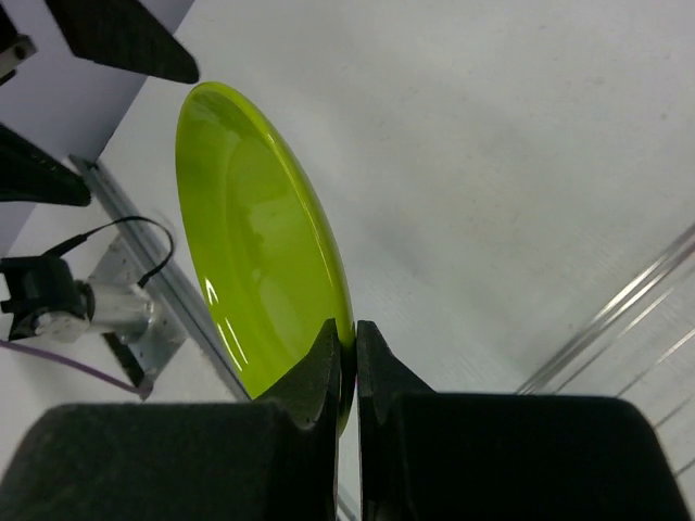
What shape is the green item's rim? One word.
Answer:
Round
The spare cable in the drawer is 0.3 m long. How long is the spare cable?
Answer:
0.3 m
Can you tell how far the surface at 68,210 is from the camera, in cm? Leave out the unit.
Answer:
66.1
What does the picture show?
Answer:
A black gripper holds a lime-green dish on edge above a white surface, with a metal rail on the left and a wire rack on the right.
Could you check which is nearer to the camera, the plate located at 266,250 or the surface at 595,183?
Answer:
plate located at 266,250
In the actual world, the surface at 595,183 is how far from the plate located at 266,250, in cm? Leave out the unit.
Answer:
29.4
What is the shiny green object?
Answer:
a plate or shallow bowl
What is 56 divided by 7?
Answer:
56 divided by 7 is 8.
